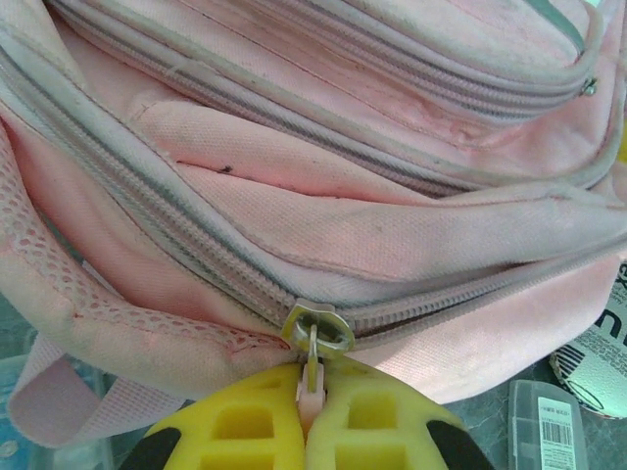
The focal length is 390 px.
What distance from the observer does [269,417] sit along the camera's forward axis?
2.67 inches

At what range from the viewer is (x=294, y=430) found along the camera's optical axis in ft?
0.202

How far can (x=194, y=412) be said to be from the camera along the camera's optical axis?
6.7cm

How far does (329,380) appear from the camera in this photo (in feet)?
0.261

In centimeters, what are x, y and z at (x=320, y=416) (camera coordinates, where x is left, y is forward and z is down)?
(-0.2, 6.5, 3.1)

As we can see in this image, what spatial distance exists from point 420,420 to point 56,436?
0.142 m

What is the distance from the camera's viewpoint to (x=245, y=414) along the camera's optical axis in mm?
71

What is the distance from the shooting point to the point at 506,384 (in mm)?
234

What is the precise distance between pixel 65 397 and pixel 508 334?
0.163m

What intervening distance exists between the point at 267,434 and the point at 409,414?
2.4cm

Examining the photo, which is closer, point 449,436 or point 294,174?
point 449,436

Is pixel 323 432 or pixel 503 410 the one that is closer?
pixel 323 432

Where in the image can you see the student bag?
(393, 224)

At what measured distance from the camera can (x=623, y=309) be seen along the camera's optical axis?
0.242 meters

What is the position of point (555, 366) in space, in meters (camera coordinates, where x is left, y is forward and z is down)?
(-0.153, 0.236, 0.081)

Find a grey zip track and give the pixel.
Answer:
(196, 235)

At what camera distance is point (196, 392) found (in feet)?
0.304

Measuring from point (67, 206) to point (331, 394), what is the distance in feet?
0.272

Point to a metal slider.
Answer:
[318, 328]

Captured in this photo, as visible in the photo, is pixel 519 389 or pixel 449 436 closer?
pixel 449 436
